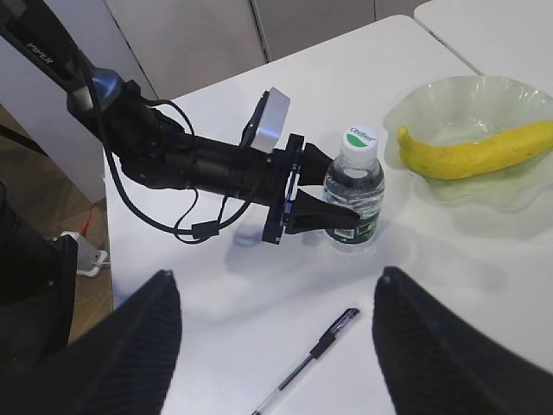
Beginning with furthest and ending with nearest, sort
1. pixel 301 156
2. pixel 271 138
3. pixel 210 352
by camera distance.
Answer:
pixel 210 352 → pixel 301 156 → pixel 271 138

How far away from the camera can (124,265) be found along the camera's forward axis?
580mm

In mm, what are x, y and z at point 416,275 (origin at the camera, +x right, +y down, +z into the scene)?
(154, 94, 475)

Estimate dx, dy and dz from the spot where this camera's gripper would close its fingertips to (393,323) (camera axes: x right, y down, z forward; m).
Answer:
(0.029, 0.006, -0.019)

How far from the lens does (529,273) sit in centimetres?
44.9

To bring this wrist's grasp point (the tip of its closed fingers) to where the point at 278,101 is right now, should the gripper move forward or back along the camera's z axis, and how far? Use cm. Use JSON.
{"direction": "forward", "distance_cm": 26.5}

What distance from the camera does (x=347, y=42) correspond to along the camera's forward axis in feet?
2.604

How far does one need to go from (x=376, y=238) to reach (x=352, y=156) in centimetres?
15.6

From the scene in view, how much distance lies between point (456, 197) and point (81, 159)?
1.419 m

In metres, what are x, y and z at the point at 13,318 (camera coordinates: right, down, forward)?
(-0.339, 0.164, 0.548)

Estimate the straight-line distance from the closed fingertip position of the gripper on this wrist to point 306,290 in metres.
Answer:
0.384

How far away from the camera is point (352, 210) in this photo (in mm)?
428

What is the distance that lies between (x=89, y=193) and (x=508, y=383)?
181.9cm

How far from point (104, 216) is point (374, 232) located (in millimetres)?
1510

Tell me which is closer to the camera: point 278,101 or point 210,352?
point 278,101

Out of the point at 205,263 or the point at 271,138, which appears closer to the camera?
the point at 271,138

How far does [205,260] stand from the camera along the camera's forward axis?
0.553 metres

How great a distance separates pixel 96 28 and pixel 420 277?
1206 mm

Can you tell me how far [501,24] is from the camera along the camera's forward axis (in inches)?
28.58

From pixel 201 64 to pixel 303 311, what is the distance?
1.160 m

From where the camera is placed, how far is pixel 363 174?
1.336ft

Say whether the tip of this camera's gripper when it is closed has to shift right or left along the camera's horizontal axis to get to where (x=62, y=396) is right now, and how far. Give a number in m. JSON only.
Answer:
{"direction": "left", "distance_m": 0.031}

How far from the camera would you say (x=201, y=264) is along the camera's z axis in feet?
1.805

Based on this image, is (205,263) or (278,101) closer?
(278,101)

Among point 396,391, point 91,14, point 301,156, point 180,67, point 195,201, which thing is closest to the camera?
point 396,391

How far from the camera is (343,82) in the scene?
0.722m

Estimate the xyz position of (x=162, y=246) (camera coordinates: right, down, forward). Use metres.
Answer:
(-0.160, 0.077, 0.585)
